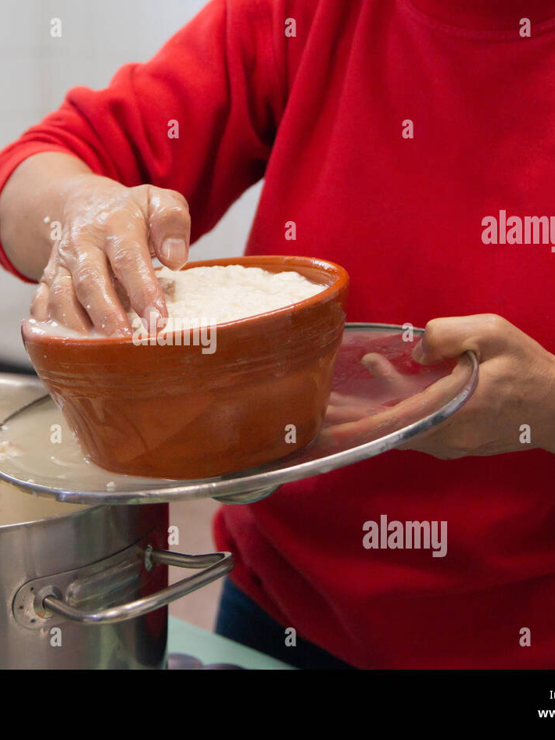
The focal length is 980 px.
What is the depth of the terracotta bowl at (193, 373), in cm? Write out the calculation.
Opposite edges: (38, 377), (347, 274)
Actual size: about 20.7 cm
Apparent size = sqrt((347 - 38)^2 + (377 - 274)^2) = 326 px
Depth = focal length * actual size / apparent size = 980 * 20.7 / 326 = 62.2 cm
